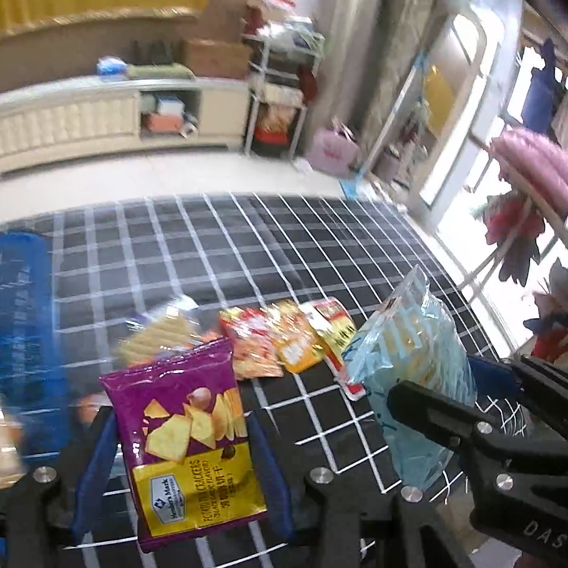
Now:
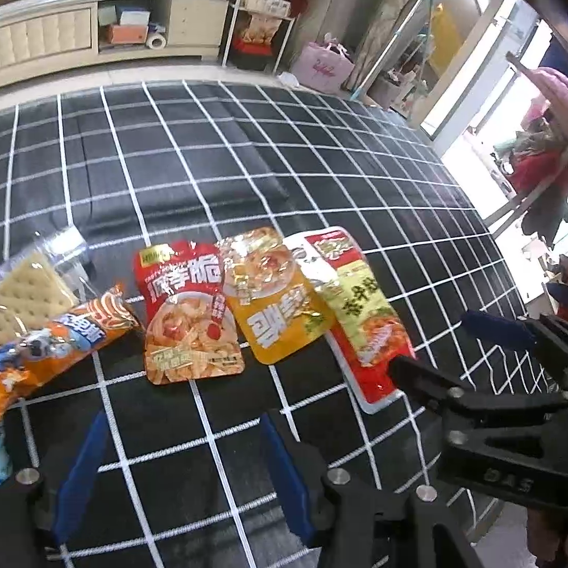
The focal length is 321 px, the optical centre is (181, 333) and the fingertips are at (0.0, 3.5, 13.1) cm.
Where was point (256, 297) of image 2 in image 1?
[286, 339]
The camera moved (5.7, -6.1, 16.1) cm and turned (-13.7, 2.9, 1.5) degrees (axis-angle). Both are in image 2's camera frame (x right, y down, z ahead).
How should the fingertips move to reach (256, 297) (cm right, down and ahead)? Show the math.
In image 1: (286, 339)
Lens distortion: small
Corrected for the turn = (286, 339) rotated by (13.7, -2.9, -1.5) degrees = (270, 259)
Parallax in y = 259 - 297 = -38 px
Pixels from centre = 259 - 333 = -74 px
Depth = (focal length × move down - pixels from centre × move ahead) / parallax = (321 × (-6.1) - (-74) × 16.1) / (-38) = (-1958.1 - (-1191.4)) / (-38) = -766.7 / (-38) = 20.2 cm
Right of the camera = (x - centre x) × depth / focal length = (256 - 181) × 20.2 / 321 = 4.7 cm
Down from the camera = (y - centre y) × depth / focal length = (297 - 333) × 20.2 / 321 = -2.3 cm
From the fingertips = (right, down, depth) - fingertips = (4.7, -2.3, 20.2) - (0.0, 3.5, 13.1) = (4.7, -5.8, 7.1) cm
Would closing now pinch that exact spot? no
